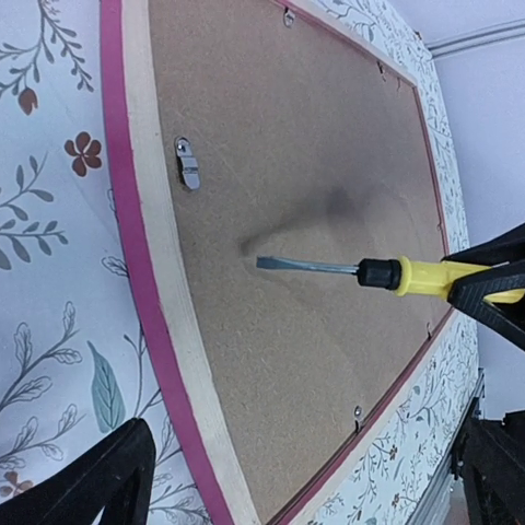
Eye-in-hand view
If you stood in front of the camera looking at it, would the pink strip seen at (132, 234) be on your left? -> no
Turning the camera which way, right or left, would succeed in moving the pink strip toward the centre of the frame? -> left
